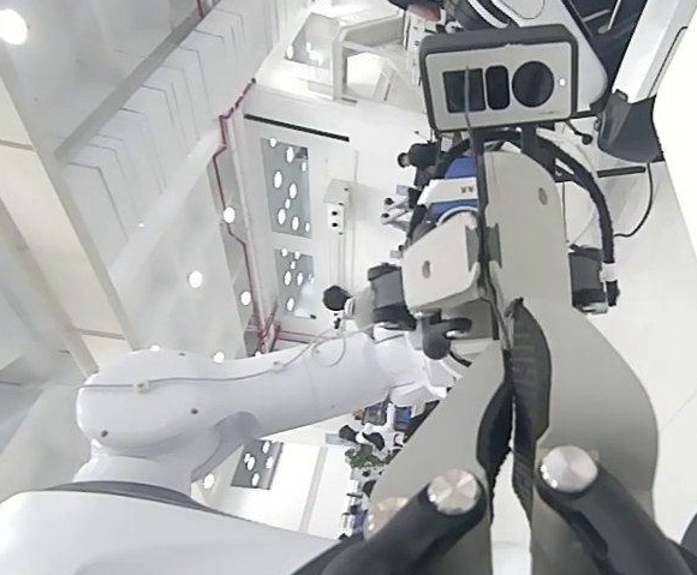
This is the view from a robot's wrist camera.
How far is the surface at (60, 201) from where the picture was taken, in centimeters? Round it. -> 444
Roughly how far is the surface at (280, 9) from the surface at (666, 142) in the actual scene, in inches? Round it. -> 248
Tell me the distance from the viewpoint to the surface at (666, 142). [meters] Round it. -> 0.43
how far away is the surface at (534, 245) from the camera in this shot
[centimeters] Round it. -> 14
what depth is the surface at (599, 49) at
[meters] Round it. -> 1.67
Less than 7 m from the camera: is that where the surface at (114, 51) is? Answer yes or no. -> Yes
